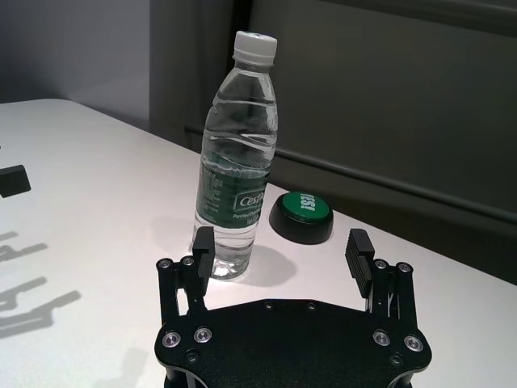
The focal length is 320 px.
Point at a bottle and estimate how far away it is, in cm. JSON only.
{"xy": [239, 137], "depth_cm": 24.5}
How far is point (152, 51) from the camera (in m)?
0.580
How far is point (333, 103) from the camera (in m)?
0.845
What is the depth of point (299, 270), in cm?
34.9
